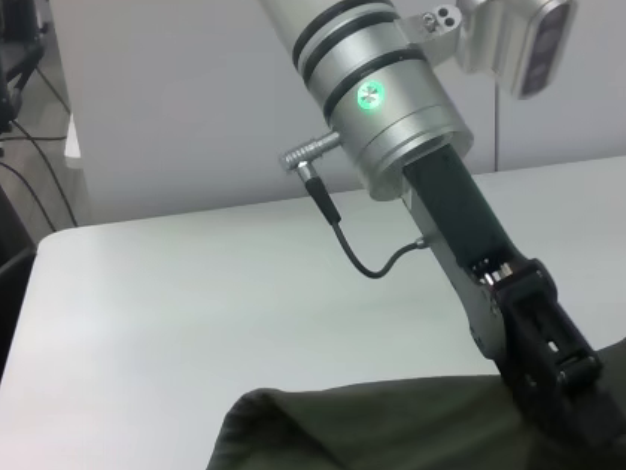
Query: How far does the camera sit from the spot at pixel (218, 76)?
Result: Somewhere near 0.840 metres.
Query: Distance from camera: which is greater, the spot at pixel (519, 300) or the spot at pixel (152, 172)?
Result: The spot at pixel (152, 172) is further.
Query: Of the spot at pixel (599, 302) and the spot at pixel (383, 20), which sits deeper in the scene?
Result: The spot at pixel (599, 302) is further away.
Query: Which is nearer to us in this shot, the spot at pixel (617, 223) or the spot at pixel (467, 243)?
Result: Pretty sure it's the spot at pixel (467, 243).
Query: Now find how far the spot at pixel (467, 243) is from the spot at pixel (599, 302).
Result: They're about 0.207 metres apart.
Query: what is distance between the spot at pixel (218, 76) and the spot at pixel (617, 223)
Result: They're about 0.376 metres apart.
